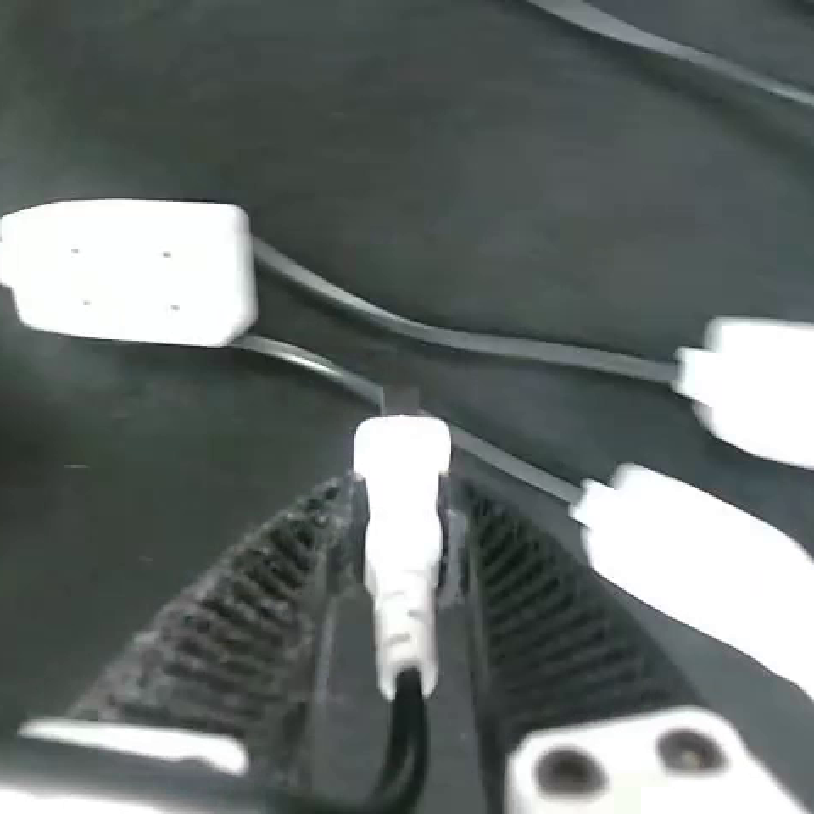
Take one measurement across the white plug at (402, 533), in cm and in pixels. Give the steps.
Physical span ~ 4.3 cm
Opposite edges: (402, 416), (402, 670)
Span in the image = 670 - 416 = 254 px
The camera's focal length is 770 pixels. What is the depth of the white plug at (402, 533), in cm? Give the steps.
Depth = focal length * physical span / span in the image = 770 * 4.3 / 254 = 13.0 cm
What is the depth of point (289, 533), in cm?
11.4
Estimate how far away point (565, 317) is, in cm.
19.3
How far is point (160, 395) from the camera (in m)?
0.203
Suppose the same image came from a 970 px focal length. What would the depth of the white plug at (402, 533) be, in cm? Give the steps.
Depth = focal length * physical span / span in the image = 970 * 4.3 / 254 = 16.4 cm
